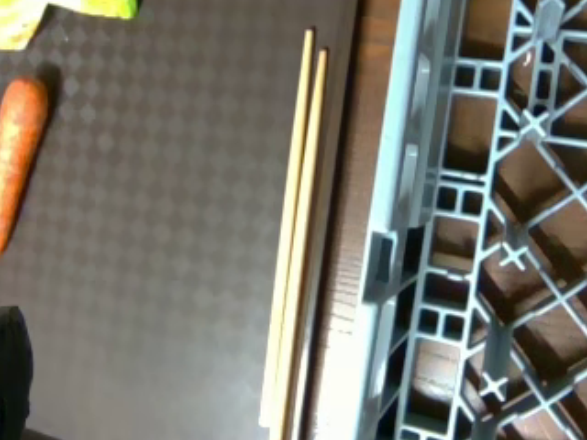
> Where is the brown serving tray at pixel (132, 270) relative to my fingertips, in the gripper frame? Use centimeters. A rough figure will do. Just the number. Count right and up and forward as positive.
[-13, -17, 25]
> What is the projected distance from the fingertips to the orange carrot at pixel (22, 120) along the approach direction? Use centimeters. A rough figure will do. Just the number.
29
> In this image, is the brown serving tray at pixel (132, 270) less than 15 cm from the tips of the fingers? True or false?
False
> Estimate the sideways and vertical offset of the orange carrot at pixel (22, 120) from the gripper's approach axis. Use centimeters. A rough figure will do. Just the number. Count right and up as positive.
[-20, -8]
